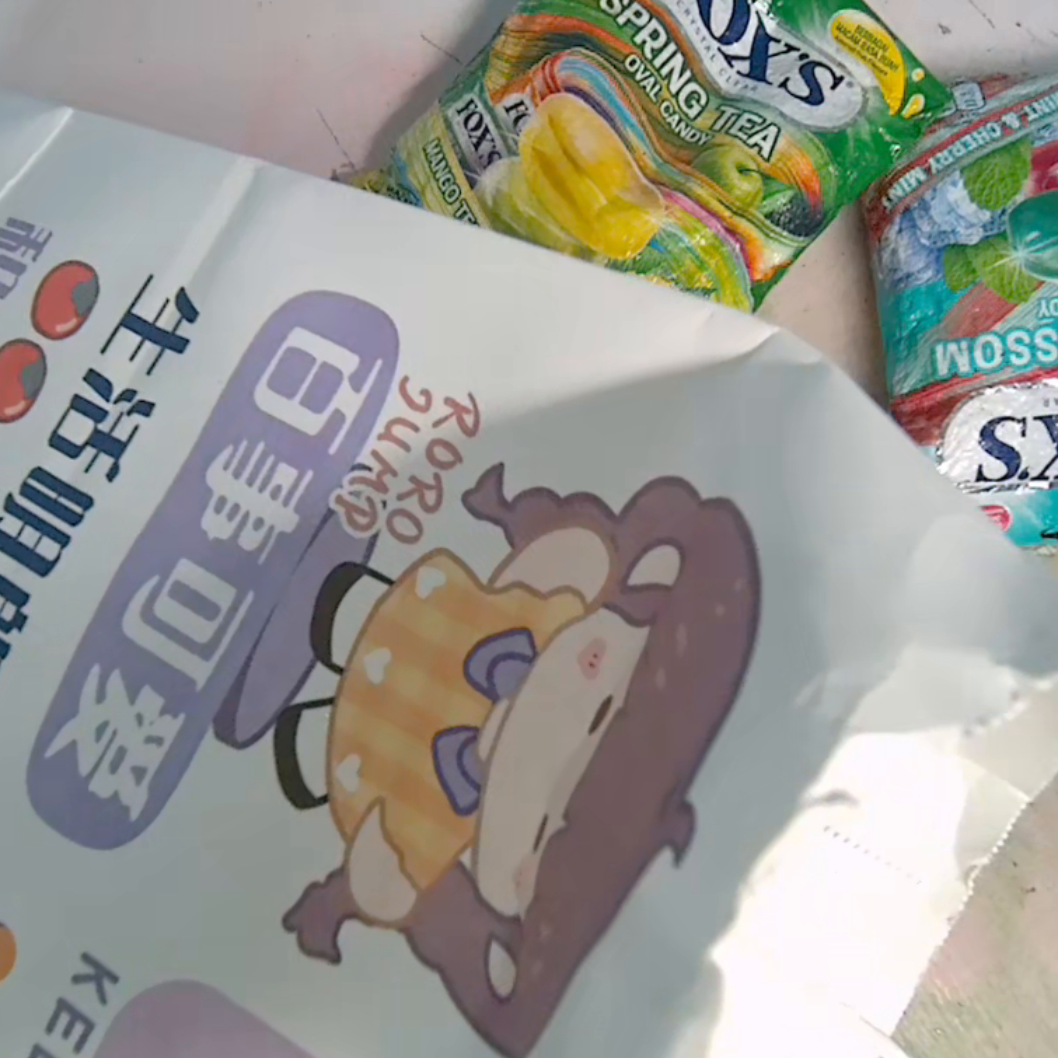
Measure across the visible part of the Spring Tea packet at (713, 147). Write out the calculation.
Real size ≈ 11.3 cm
Edges: (521, 2), (822, 230)
Size in pixels = √((822 - 521)² + (230 - 2)²) = 378 px
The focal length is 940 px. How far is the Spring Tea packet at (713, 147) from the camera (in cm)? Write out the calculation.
Distance = focal length × real size / size in pixels = 940 × 11.3 / 378 = 28.1 cm
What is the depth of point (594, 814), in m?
0.10
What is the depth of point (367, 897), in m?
0.12
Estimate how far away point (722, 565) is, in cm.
10.9
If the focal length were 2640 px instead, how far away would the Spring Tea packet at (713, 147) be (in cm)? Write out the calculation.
Distance = focal length × real size / size in pixels = 2640 × 11.3 / 378 = 78.9 cm
